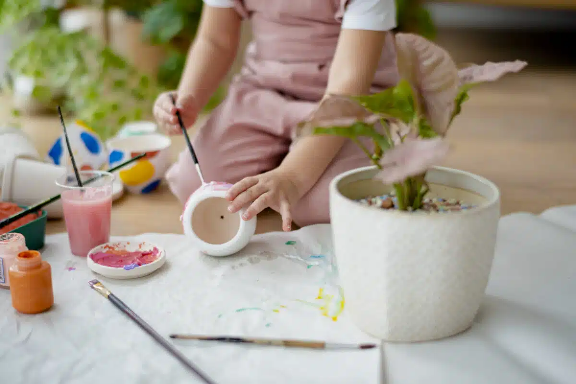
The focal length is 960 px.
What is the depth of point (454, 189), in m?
0.914
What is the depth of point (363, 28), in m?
1.113
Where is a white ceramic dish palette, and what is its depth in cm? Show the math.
Location: (129, 266)
Edges: (86, 261), (165, 257)
Span in pixels = sqrt((165 - 86)^2 + (261 - 257)^2) = 79 px
Real span ≈ 8.4 cm
Depth = focal length * real span / span in pixels = 960 * 8.4 / 79 = 102.1 cm
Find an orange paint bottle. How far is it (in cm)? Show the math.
Location: (31, 283)
Edges: (28, 250), (34, 312)
Span in pixels = sqrt((34 - 28)^2 + (312 - 250)^2) = 62 px
Real span ≈ 6.1 cm
Depth = focal length * real span / span in pixels = 960 * 6.1 / 62 = 94.5 cm
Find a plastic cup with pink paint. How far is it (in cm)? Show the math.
Location: (87, 208)
Edges: (86, 256), (88, 170)
Span in pixels = sqrt((88 - 86)^2 + (256 - 170)^2) = 86 px
Real span ≈ 9.4 cm
Depth = focal length * real span / span in pixels = 960 * 9.4 / 86 = 104.9 cm
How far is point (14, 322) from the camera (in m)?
0.931
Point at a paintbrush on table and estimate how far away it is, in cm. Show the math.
Location: (275, 341)
Edges: (170, 336), (375, 346)
Span in pixels = sqrt((375 - 170)^2 + (346 - 336)^2) = 205 px
Real span ≈ 19.1 cm
Depth = focal length * real span / span in pixels = 960 * 19.1 / 205 = 89.4 cm
